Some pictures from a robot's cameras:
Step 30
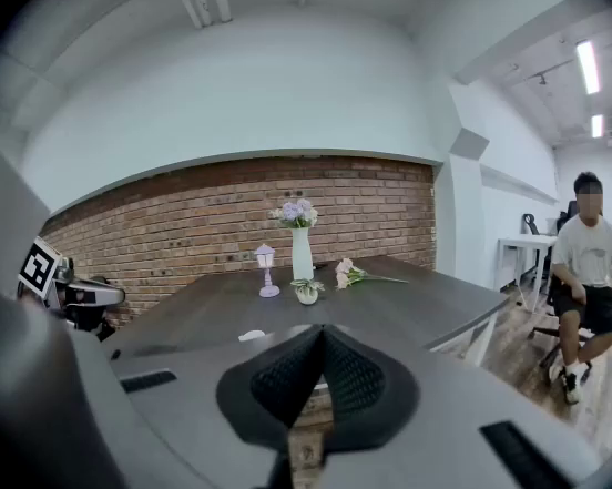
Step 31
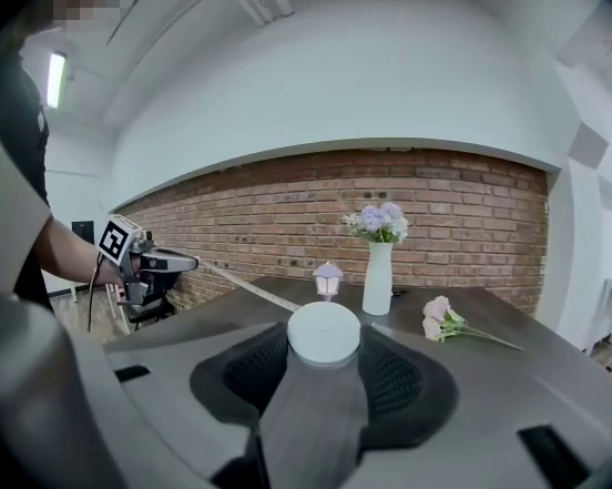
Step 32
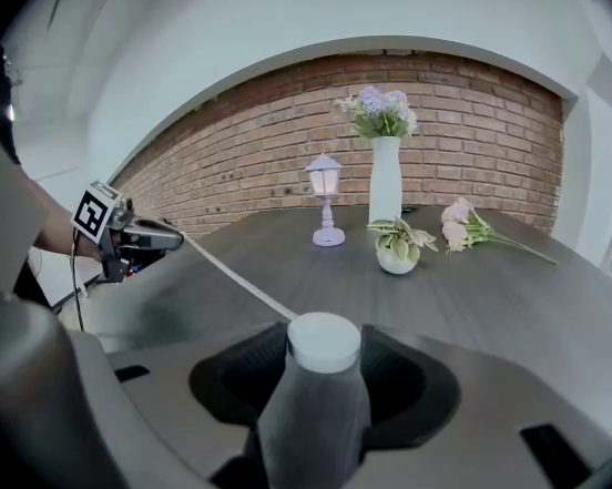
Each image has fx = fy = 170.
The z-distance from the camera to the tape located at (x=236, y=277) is 28.7 centimetres.
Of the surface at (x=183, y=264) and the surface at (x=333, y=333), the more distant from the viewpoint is the surface at (x=183, y=264).
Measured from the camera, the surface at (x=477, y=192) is 49.3 centimetres away.
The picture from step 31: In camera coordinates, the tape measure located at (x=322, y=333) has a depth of 10.0 centimetres.
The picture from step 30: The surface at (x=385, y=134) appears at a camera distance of 86.3 centimetres.
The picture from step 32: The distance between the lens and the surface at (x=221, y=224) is 104.5 centimetres.
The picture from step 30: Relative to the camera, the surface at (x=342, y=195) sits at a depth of 101.4 centimetres.
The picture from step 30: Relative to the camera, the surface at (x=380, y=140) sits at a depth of 86.4 centimetres.
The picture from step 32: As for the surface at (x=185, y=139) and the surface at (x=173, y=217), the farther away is the surface at (x=173, y=217).
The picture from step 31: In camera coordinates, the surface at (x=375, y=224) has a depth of 40.2 centimetres.
